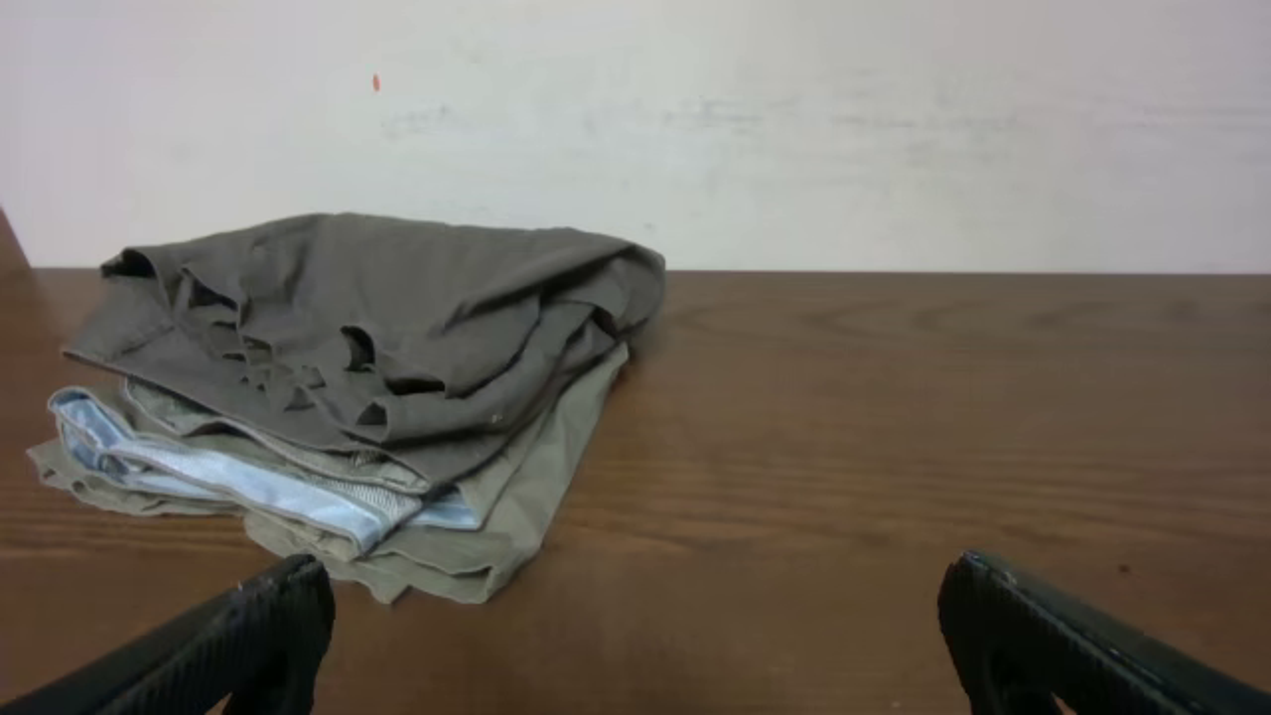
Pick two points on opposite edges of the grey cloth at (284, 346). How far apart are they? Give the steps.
True size ≈ 27.5 cm
Opposite edges: (81, 333), (588, 366)
Size in pixels = √((588 - 81)² + (366 - 333)²) = 508 px
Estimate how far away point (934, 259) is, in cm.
63.1
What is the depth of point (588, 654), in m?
0.274
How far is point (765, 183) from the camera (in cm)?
59.1
